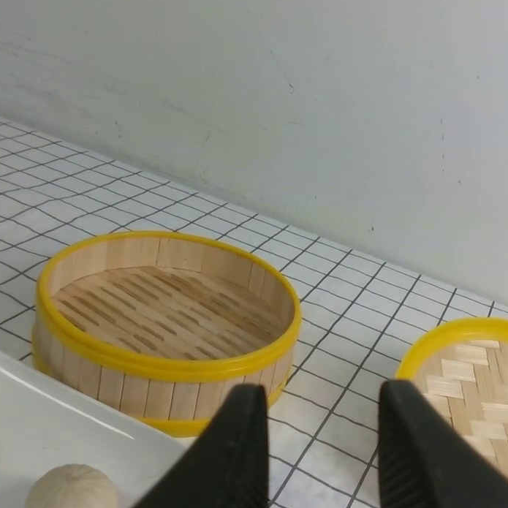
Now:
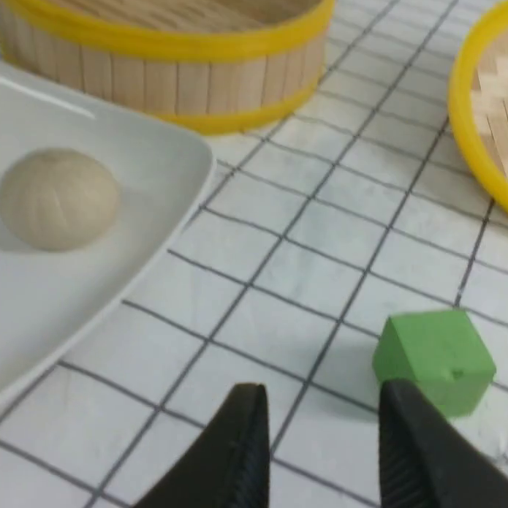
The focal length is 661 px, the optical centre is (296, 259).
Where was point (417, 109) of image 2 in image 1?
[366, 410]
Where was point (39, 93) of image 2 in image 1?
[63, 398]
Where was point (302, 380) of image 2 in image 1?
out of view
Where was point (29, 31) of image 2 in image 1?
[63, 350]
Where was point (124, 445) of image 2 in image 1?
out of view
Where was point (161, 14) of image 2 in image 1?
[166, 325]
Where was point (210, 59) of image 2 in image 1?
[201, 382]
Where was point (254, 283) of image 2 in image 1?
out of view
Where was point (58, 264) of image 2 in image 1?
out of view
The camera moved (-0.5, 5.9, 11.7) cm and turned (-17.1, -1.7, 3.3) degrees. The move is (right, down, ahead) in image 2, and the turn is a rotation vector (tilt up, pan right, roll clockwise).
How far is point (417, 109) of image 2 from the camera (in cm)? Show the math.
In image 1: (366, 410)
Lens distortion: small
Corrected for the turn = (366, 410) rotated by (17.1, 1.7, -3.3) degrees = (387, 206)
Shift in y = 206 − 109 = 97 px
Pixels from centre = 206 − 259 = -53 px
Depth = (focal length × move down − pixels from centre × move ahead) ÷ shift = (661 × 5.9 − (-53) × 11.7) ÷ 97 = (3899.9 − (-620.1)) ÷ 97 = 4520 ÷ 97 = 46.6 cm
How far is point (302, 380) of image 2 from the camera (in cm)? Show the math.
In image 1: out of view, so can't triangulate
Estimated depth ≈ 28.3 cm
